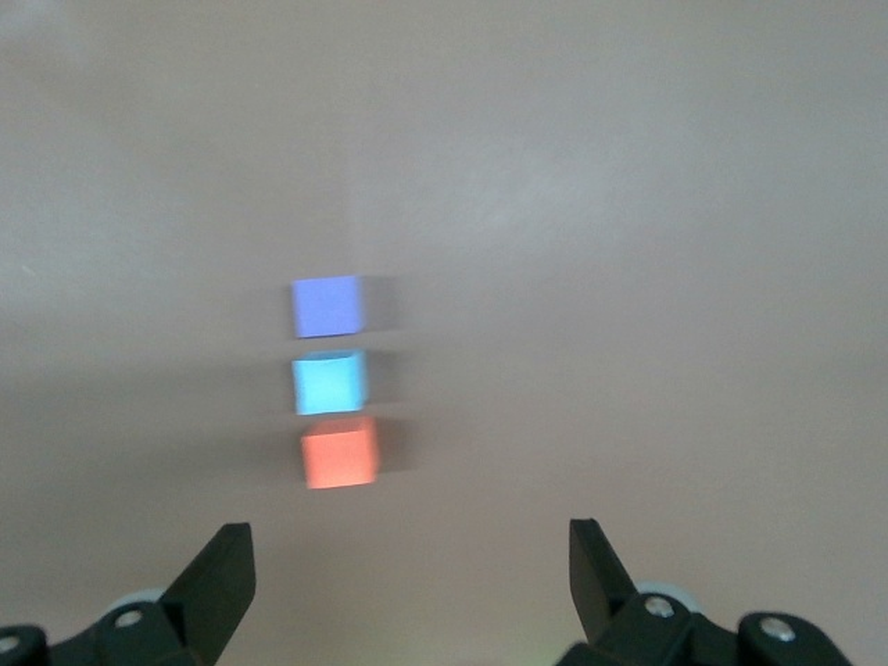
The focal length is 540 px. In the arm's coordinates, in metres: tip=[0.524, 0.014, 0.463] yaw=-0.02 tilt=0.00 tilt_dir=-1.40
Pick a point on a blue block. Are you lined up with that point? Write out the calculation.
Blue block: pixel (328, 378)
Where the gripper would land: (434, 338)
Error right in the image ≈ -0.112 m
Error up in the image ≈ -0.032 m
Image right, in the arm's axes = (cos(yaw), sin(yaw)) = (cos(-0.02), sin(-0.02)) = (1.000, -0.020)
Image up, in the arm's axes = (-sin(yaw), cos(yaw)) = (0.020, 1.000)
Move = error right · image right + error up · image up = -0.112 · (1.000, -0.020) + (-0.032) · (0.020, 1.000) = (-0.113, -0.030) m
Target = tip + move = (0.524, 0.014) + (-0.113, -0.030) = (0.411, -0.016) m
Distance to move = √((-0.113)² + (-0.030)²) = 0.117 m
Lined up (within 0.02 m)? 0.117 ≥ 0.02, so no
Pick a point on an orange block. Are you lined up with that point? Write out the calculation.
Orange block: pixel (340, 454)
Where the gripper would land: (434, 338)
Error right in the image ≈ -0.104 m
Error up in the image ≈ -0.118 m
Image right, in the arm's axes = (cos(yaw), sin(yaw)) = (cos(-0.02), sin(-0.02)) = (1.000, -0.020)
Image up, in the arm's axes = (-sin(yaw), cos(yaw)) = (0.020, 1.000)
Move = error right · image right + error up · image up = -0.104 · (1.000, -0.020) + (-0.118) · (0.020, 1.000) = (-0.106, -0.116) m
Target = tip + move = (0.524, 0.014) + (-0.106, -0.116) = (0.418, -0.102) m
Distance to move = √((-0.106)² + (-0.116)²) = 0.157 m
Lined up (within 0.02 m)? 0.157 ≥ 0.02, so no
